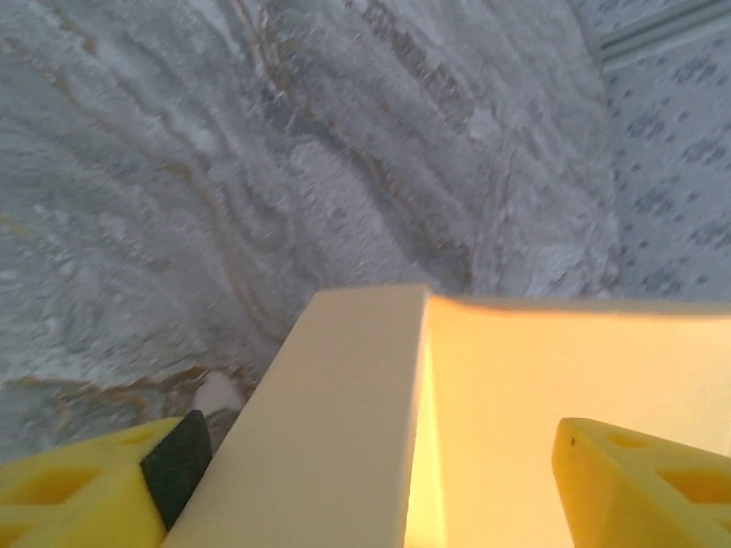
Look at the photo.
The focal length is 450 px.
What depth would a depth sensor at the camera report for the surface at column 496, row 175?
Around 0.368 m.

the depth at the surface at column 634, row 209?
0.649 m.

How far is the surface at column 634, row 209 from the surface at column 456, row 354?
Approximately 0.614 m.

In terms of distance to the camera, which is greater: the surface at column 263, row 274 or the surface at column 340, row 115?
The surface at column 340, row 115 is the farther one.

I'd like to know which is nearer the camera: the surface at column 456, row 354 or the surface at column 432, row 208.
The surface at column 456, row 354, I think.

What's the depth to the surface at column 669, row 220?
Close to 0.617 m.

